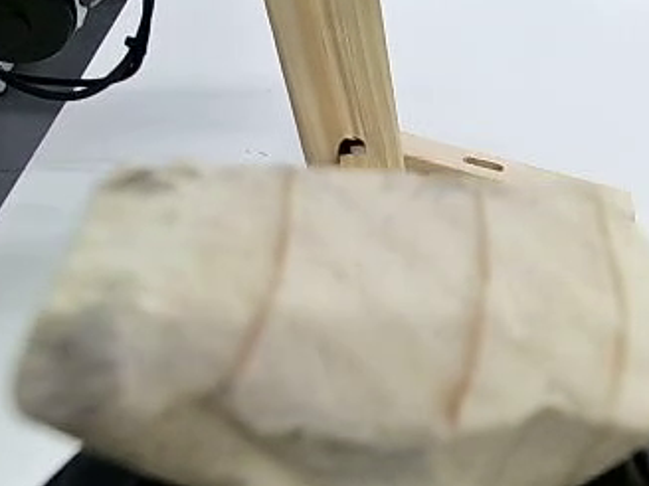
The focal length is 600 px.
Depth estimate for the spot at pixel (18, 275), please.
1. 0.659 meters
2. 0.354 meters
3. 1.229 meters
2
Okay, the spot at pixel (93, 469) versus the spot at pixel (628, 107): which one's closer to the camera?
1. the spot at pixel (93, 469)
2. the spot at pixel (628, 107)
1
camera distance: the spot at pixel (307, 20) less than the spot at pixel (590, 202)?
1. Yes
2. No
2
